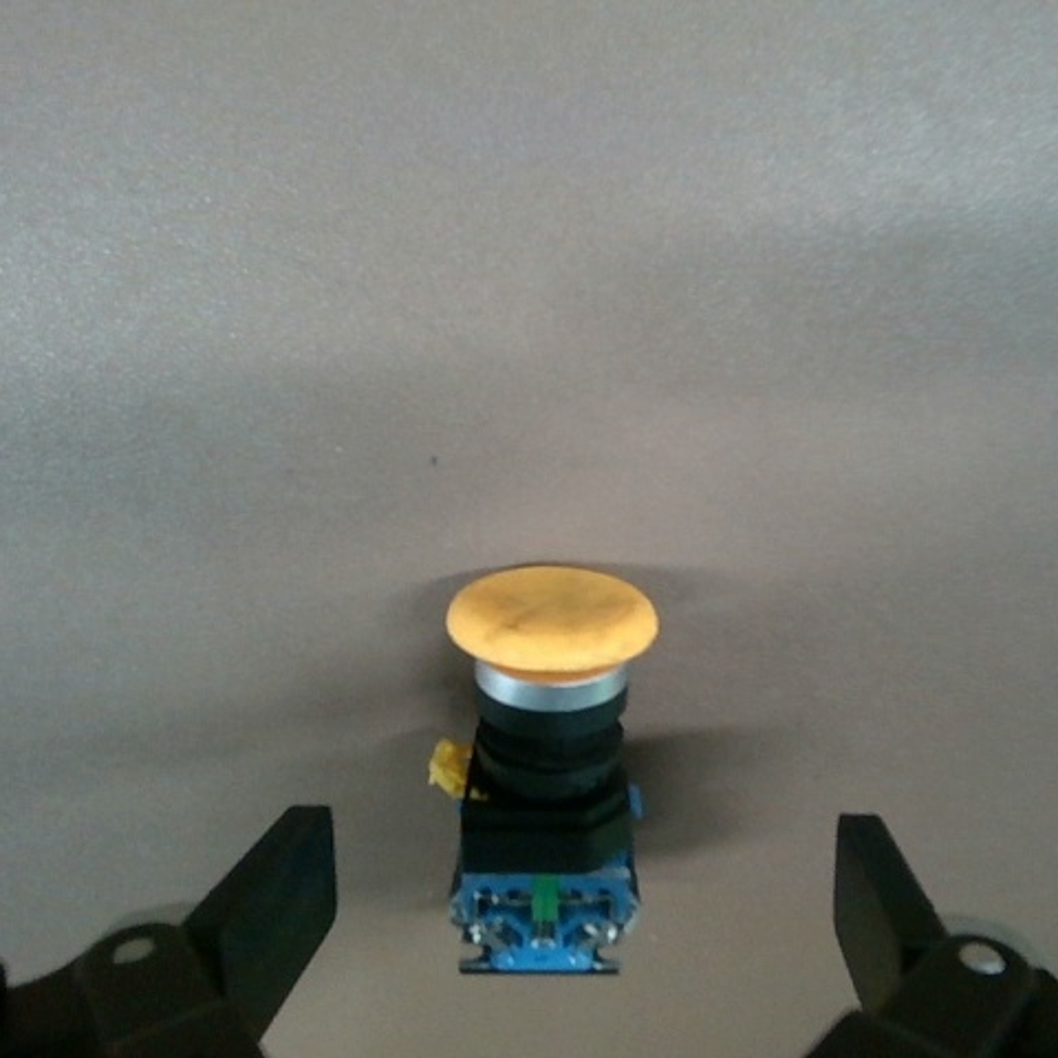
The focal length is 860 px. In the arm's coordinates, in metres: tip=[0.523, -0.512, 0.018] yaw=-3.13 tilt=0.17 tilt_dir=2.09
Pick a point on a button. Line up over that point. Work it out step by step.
Button: at (549, 761)
Where the gripper would land: (586, 861)
Offset right in the picture ≈ -0.006 m
Offset up in the picture ≈ 0.023 m
Picture right, in the arm's axes = (cos(yaw), sin(yaw)) = (cos(-3.13), sin(-3.13)) = (-1.000, -0.012)
Picture up, in the arm's axes = (-sin(yaw), cos(yaw)) = (0.012, -1.000)
Move = offset right × picture right + offset up × picture up = -0.006 × (-1.000, -0.012) + 0.023 × (0.012, -1.000) = (0.006, -0.023) m
Target = tip + move = (0.523, -0.512) + (0.006, -0.023) = (0.529, -0.535) m
Length of the move = √(0.006² + (-0.023)²) = 0.024 m
Already lined up (within 0.02 m)? 0.024 ≥ 0.02, so no
